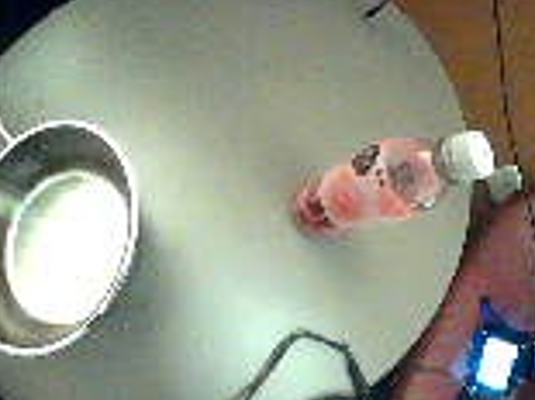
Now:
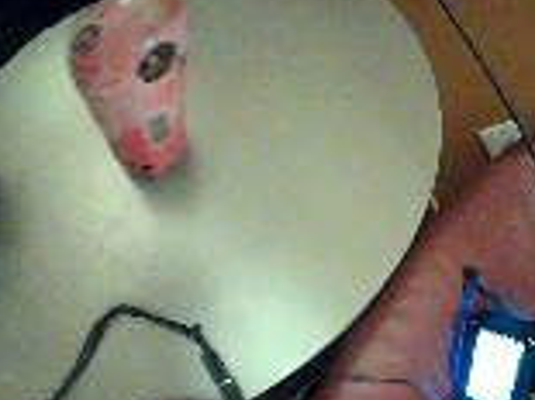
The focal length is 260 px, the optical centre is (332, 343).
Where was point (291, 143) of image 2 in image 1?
[392, 214]
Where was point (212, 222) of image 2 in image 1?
[352, 274]
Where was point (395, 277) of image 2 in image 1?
[440, 304]
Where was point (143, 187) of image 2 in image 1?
[305, 243]
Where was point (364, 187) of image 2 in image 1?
[429, 246]
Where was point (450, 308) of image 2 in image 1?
[471, 323]
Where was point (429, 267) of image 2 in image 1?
[460, 296]
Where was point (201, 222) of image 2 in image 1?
[346, 274]
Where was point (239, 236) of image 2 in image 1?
[367, 284]
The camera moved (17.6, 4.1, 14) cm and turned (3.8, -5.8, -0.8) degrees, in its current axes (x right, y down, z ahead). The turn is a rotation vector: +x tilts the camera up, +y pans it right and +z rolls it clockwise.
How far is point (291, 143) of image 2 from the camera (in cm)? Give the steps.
Match in image 1: (392, 214)
Lens distortion: too large to triangulate
Depth ≈ 23.2 cm
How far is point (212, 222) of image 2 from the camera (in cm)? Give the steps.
Match in image 1: (352, 274)
Lens distortion: too large to triangulate
Depth ≈ 21.4 cm
